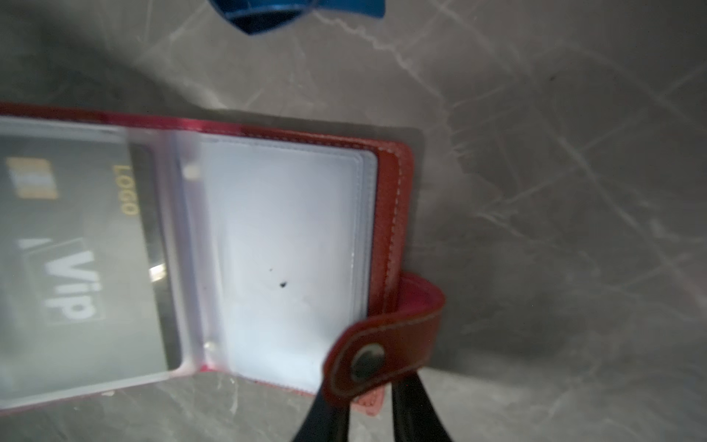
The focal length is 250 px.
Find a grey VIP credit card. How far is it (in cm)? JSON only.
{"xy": [89, 326], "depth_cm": 8.7}
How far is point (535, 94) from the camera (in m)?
0.069
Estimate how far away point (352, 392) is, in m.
0.071
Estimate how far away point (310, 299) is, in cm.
9.0
